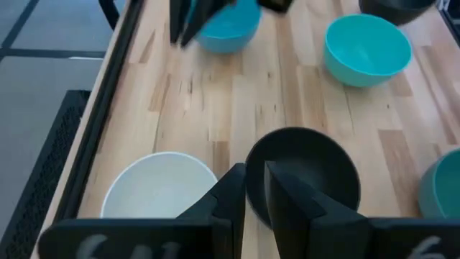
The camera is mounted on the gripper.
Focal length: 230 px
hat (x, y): Hat not found.
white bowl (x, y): (162, 188)
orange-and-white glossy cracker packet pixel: Not in frame.
